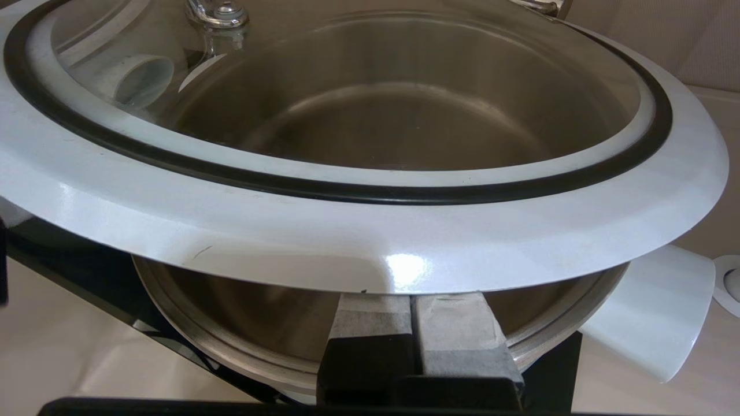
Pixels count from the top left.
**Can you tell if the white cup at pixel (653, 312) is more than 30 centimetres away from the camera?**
Nope

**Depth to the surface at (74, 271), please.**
34.1 centimetres

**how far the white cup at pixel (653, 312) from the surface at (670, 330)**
1.0 centimetres

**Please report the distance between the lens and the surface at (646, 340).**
18.0 centimetres

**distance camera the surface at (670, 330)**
17.7 centimetres

